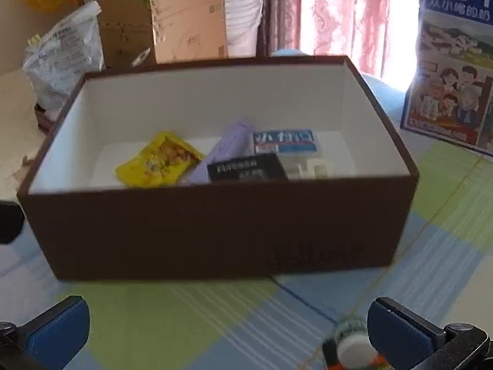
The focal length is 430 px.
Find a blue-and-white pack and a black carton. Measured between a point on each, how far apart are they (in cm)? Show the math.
Blue-and-white pack: at (284, 141), depth ≈ 52.2 cm
Black carton: at (245, 167), depth ≈ 46.3 cm
Difference across the image ≈ 6.4 cm
Depth difference = 52.2 - 46.3 = 5.9 cm
Total distance = √(difference across the image² + depth difference²) = √(6.4² + 5.9²) = 8.7 cm
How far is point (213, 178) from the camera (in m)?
0.455
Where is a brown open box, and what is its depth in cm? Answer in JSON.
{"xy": [219, 232], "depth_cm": 36.3}
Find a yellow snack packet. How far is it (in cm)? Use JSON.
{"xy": [159, 161], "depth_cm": 53.2}
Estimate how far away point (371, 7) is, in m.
1.491
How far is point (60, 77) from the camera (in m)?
1.197
